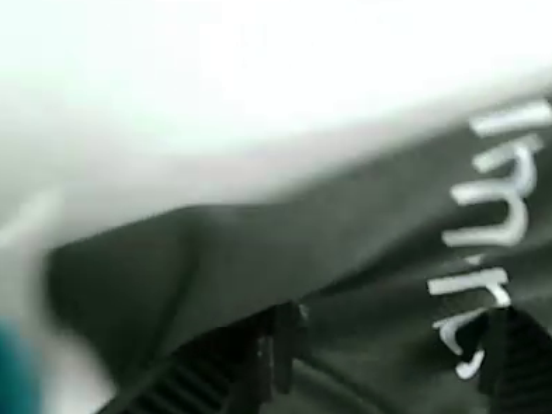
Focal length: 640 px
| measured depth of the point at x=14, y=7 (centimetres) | 8.4 |
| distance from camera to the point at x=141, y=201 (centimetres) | 10.4 |
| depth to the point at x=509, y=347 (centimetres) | 10.8 |
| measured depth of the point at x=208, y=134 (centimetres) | 9.8 |
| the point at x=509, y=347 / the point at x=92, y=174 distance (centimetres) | 7.4 |
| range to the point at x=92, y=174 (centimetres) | 9.8 |
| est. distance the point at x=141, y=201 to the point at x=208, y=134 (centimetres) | 1.6 |
